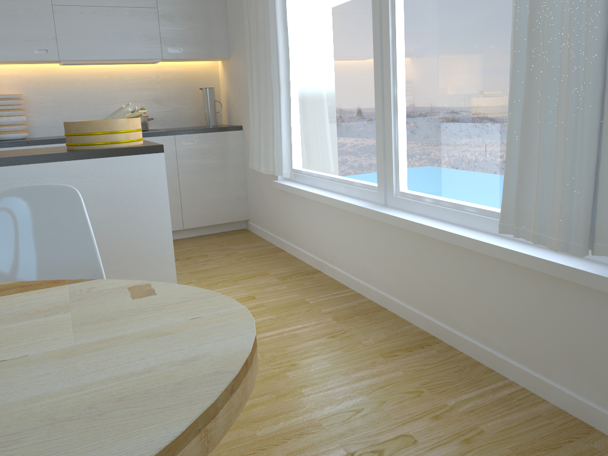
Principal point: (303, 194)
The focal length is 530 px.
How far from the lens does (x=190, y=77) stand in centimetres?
497

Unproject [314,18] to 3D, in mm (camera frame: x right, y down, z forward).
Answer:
(67, -1138, 3385)

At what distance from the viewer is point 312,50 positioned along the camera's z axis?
3.46 metres

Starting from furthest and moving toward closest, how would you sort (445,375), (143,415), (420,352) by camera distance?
1. (420,352)
2. (445,375)
3. (143,415)

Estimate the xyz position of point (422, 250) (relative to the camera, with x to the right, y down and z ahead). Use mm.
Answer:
(563, 263, 2496)

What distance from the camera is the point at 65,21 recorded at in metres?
4.12

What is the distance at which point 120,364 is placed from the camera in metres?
0.82

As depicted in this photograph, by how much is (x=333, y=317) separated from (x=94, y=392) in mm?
2090

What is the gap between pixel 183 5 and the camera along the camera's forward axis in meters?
4.49

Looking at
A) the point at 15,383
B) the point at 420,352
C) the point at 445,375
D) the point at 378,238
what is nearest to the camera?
the point at 15,383

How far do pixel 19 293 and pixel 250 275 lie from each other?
93.1 inches

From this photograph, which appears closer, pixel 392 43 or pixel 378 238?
pixel 392 43

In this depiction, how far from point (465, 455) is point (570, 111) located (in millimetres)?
1101

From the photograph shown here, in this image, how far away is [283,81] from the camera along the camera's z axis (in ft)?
11.7

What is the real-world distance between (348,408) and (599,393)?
84 cm

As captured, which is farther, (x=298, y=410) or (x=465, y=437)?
(x=298, y=410)

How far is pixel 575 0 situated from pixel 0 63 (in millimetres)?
4111

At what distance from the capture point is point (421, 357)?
2.28 meters

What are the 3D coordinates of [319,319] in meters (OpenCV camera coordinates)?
(0.08, 0.65, 2.75)

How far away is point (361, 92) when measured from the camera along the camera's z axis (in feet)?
9.80

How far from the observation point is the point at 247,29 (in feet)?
13.3

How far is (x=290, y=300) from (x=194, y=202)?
1835 millimetres

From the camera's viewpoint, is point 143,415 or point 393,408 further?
point 393,408
